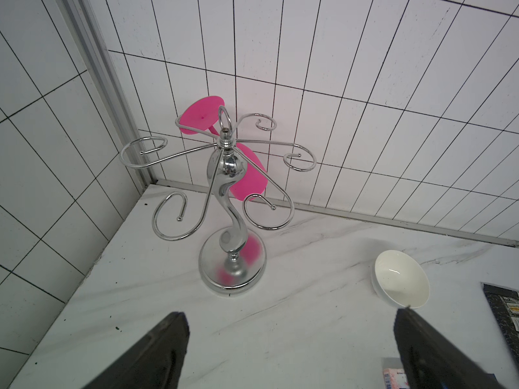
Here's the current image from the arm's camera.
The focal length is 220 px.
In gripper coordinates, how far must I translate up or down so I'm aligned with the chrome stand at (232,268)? 0.251 metres down
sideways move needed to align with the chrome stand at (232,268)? 0.107 metres to the left
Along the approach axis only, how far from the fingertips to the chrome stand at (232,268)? 0.285 metres
